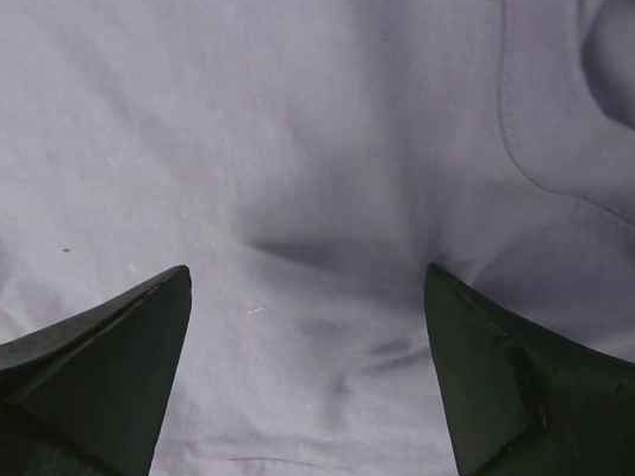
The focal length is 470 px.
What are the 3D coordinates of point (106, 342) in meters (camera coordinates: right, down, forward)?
(-0.042, 0.021, 0.094)

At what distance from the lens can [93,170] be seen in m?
0.179

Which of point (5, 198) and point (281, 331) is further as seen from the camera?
point (5, 198)

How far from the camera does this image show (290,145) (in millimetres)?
147

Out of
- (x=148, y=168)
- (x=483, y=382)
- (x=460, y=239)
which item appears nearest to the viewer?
(x=483, y=382)

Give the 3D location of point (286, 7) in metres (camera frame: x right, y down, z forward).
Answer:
(-0.009, -0.064, 0.128)

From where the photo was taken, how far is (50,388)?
0.075m

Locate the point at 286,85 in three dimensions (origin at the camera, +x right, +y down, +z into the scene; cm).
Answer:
(-0.9, -4.6, 13.8)

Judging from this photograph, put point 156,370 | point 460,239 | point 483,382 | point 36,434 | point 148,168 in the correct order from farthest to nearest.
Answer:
point 148,168 > point 460,239 > point 156,370 > point 483,382 > point 36,434

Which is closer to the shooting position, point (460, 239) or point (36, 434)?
point (36, 434)

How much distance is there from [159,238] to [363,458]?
4.92 inches

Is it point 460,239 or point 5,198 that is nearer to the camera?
point 460,239

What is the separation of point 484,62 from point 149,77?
10.5cm

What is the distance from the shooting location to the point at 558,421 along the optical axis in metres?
0.065

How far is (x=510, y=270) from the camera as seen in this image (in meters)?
0.140

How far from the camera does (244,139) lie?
0.495 ft

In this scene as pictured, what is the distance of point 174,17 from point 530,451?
0.143 m

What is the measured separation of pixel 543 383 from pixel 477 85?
80mm

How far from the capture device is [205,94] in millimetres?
148

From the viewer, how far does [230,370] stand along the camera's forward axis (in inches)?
8.06

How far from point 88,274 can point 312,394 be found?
0.366ft

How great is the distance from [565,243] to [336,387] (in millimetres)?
102

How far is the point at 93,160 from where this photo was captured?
0.177 metres
